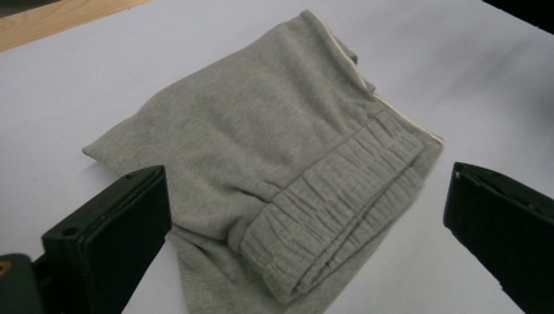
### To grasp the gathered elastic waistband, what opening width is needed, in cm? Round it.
6

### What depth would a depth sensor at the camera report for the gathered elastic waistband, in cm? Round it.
18

